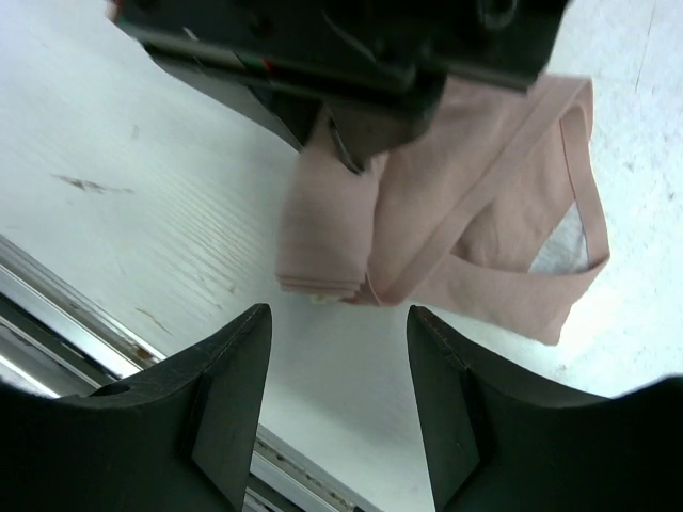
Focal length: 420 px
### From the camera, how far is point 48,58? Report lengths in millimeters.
Maybe 160 millimeters.

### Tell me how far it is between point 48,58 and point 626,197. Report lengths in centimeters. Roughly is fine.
My estimate is 24 centimeters.

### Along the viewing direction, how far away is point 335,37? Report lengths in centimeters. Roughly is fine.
6 centimeters.

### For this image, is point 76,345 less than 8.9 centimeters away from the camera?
No.

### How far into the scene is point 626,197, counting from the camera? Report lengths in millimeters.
Roughly 180 millimeters from the viewpoint.

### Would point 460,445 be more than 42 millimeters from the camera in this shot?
Yes.

